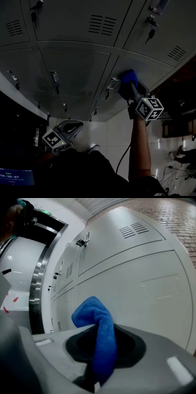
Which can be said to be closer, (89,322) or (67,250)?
(89,322)

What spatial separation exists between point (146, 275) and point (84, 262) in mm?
196

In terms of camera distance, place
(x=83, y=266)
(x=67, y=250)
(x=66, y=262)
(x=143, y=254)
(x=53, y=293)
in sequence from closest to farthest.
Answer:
(x=143, y=254) → (x=83, y=266) → (x=66, y=262) → (x=67, y=250) → (x=53, y=293)

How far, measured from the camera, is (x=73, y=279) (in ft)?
0.741

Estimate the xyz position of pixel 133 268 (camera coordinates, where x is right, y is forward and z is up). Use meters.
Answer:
(0.064, 0.087, 0.051)

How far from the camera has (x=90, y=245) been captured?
0.605 feet

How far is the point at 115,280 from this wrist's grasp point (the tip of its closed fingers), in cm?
8.9

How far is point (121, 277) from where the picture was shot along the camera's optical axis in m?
0.101

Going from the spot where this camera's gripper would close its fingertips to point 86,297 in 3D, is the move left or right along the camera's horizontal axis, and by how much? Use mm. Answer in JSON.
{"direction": "left", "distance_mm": 41}

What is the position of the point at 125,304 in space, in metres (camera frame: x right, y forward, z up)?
(0.049, 0.095, -0.015)

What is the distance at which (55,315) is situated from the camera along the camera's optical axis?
0.392 metres

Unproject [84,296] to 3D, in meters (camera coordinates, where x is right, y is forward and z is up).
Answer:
(-0.039, 0.169, -0.001)

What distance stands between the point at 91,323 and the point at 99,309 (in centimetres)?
3.3

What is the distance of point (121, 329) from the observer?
0.078m

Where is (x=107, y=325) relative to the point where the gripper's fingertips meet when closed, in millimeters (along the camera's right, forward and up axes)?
(7, -16, 2)

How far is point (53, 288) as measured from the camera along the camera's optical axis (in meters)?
0.492

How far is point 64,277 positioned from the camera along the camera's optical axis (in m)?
0.304

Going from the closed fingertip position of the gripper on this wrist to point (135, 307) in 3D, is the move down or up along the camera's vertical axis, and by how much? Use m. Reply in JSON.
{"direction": "up", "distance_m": 0.033}

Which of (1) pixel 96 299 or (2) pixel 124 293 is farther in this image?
(1) pixel 96 299

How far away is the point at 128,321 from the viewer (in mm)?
89

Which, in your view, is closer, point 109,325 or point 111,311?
point 109,325

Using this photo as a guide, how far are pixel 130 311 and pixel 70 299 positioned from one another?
219 millimetres

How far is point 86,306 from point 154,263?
150mm

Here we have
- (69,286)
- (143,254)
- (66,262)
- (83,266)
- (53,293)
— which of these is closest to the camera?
(143,254)

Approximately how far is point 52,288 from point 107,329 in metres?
0.638

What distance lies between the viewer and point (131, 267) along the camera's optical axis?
0.089 m

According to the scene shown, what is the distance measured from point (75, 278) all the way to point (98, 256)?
0.116 meters
